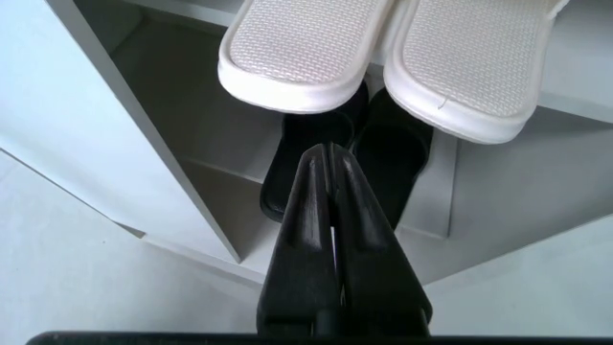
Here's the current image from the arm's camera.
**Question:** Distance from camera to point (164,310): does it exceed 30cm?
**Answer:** Yes.

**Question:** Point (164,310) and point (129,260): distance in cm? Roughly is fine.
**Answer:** 14

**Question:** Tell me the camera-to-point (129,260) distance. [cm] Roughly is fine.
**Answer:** 69

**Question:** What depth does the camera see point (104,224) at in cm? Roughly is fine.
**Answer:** 73

